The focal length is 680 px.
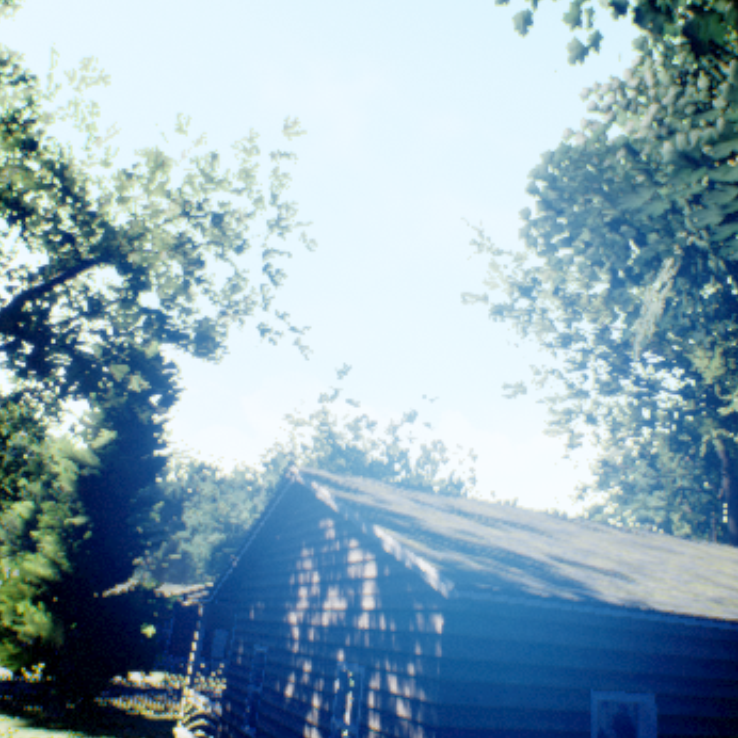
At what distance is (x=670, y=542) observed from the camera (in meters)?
14.3

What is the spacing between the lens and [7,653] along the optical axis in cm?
2682

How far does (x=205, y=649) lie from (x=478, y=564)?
59.7 m

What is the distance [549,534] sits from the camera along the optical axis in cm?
1128

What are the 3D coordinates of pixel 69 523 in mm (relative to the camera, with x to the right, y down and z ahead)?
(-12250, 6422, 29314)

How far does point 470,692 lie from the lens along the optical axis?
7.57m

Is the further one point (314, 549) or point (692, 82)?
point (692, 82)

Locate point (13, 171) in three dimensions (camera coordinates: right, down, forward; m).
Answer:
(-8.98, -5.03, 18.10)

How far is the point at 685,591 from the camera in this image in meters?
8.68

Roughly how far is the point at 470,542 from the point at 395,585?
1.16 meters

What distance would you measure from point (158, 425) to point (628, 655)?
27102 mm

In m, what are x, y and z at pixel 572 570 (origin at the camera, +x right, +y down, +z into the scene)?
(2.58, 2.53, 8.41)

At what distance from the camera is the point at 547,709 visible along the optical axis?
7.86 metres

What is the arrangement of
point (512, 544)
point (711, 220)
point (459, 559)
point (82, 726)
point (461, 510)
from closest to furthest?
point (459, 559), point (711, 220), point (512, 544), point (461, 510), point (82, 726)

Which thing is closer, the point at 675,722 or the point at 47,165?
the point at 675,722

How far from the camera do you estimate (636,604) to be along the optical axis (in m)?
7.23

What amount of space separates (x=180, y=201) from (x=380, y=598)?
16.8m

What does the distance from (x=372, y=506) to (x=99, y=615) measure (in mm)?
22261

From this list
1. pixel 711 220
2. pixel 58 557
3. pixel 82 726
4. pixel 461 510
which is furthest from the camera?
pixel 58 557

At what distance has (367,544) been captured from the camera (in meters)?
10.2

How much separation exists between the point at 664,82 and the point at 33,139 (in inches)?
643

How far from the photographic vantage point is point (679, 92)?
12464 mm
